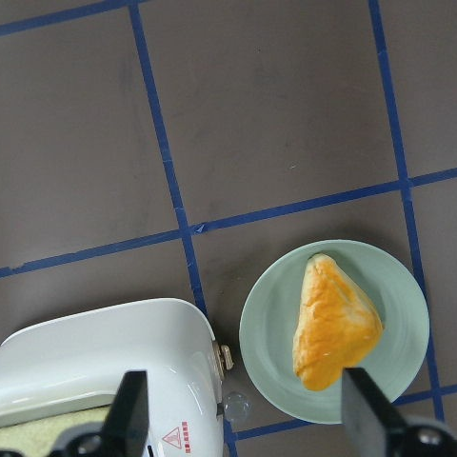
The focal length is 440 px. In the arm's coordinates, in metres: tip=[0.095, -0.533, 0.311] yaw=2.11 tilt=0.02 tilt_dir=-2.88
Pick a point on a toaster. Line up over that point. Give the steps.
Toaster: at (76, 362)
Where the gripper would land: (221, 262)
Gap right in the image: about -0.114 m
Gap up in the image: about -0.053 m
Image right, in the arm's axes = (cos(yaw), sin(yaw)) = (cos(2.11), sin(2.11)) = (-0.513, 0.858)
Image up, in the arm's axes = (-sin(yaw), cos(yaw)) = (-0.858, -0.513)
Move = gap right * image right + gap up * image up = -0.114 * (-0.513, 0.858) + (-0.053) * (-0.858, -0.513) = (0.104, -0.071) m
Goal = tip + move = (0.095, -0.533) + (0.104, -0.071) = (0.199, -0.604) m
Length of the move = sqrt(0.104^2 + (-0.071)^2) = 0.126 m
Lined up before the move (within 0.02 m)? 0.126 >= 0.02, so no
